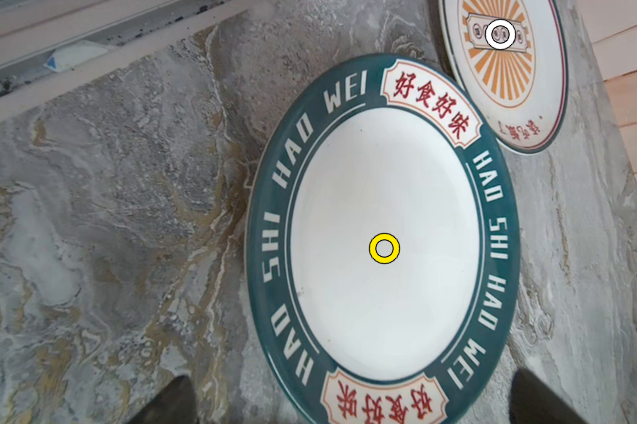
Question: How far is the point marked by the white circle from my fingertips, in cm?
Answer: My estimate: 29.4 centimetres.

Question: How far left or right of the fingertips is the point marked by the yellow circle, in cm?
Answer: Close to 2.2 centimetres right.

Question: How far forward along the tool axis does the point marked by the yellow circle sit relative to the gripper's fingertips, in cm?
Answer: 11.6 centimetres in the pointing direction.

